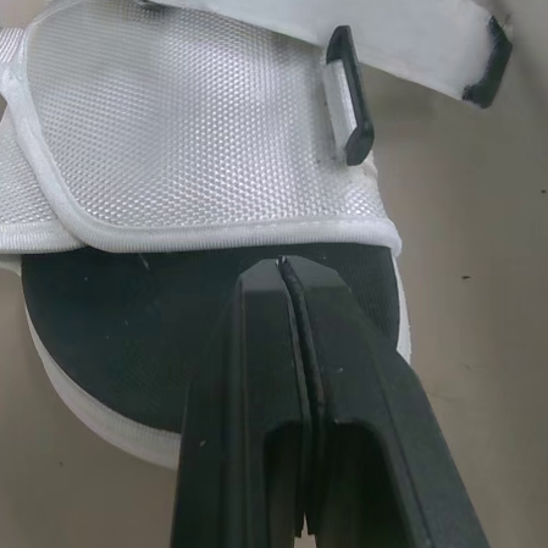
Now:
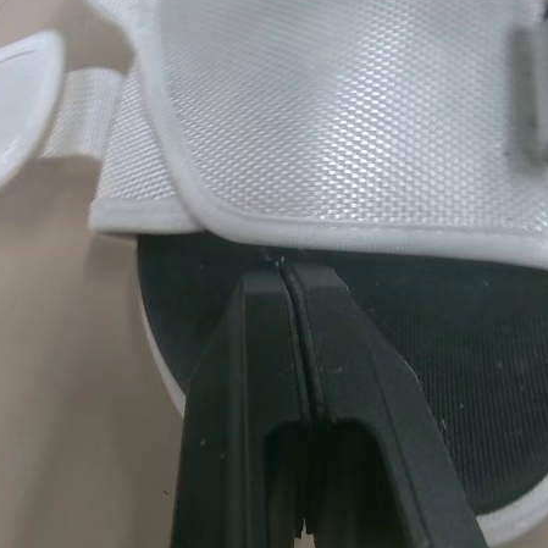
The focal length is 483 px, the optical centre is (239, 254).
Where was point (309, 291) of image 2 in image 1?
on the gripper
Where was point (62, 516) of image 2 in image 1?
out of view
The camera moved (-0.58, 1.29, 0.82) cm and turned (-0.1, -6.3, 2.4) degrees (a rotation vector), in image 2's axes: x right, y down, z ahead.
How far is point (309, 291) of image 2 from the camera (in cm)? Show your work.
Match in image 1: it moves with the camera, so can't triangulate
Depth by eye ~ 8.3 cm
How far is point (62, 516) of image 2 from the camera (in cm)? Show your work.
Match in image 1: out of view, so can't triangulate
Depth by eye ~ 10.2 cm
